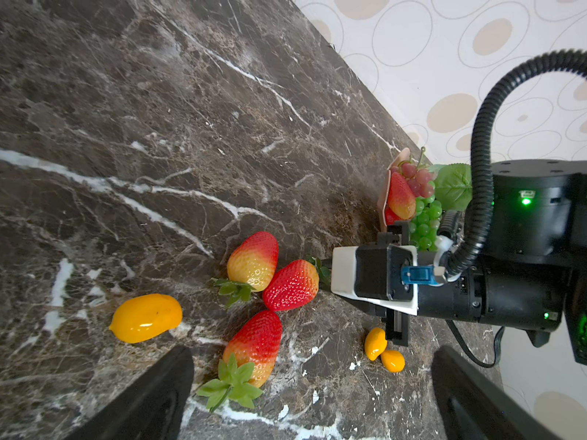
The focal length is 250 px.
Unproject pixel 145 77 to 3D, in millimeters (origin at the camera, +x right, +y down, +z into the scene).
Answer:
(-127, -114, 222)

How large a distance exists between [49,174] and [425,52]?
56.9 cm

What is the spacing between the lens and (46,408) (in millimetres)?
143

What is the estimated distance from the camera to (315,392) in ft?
0.814

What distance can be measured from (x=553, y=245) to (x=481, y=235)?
7.9cm

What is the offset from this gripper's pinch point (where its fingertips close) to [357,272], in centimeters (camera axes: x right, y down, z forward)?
(3.5, -1.9, 6.0)

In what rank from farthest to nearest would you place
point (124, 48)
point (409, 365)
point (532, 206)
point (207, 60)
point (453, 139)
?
point (453, 139), point (409, 365), point (207, 60), point (124, 48), point (532, 206)

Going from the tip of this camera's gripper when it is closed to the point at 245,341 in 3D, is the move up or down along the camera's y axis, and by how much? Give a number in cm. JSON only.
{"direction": "down", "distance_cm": 3.7}

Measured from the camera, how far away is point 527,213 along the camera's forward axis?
0.152m

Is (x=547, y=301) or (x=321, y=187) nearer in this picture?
(x=547, y=301)

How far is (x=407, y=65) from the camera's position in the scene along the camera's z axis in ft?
1.577

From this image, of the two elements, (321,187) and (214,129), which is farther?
(321,187)

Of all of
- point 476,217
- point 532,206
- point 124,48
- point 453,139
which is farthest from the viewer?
point 453,139

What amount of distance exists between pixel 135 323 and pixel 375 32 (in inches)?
21.07

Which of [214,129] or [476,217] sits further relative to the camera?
[214,129]

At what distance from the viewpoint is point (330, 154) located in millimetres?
366

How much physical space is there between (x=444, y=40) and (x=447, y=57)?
3.2 cm

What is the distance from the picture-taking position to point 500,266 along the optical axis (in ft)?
0.608

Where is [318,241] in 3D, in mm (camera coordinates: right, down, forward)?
(32, 26, 305)

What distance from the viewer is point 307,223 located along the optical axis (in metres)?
0.301

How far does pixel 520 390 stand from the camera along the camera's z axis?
0.610m

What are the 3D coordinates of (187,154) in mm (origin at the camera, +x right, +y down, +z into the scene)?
(-94, -55, 228)

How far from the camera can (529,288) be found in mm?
174

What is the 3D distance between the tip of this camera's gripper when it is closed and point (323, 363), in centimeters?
19.5

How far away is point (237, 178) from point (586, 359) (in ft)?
0.985

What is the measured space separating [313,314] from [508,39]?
1.833 ft

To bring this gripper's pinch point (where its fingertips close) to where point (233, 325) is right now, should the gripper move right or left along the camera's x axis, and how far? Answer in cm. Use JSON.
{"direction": "left", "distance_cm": 5.7}
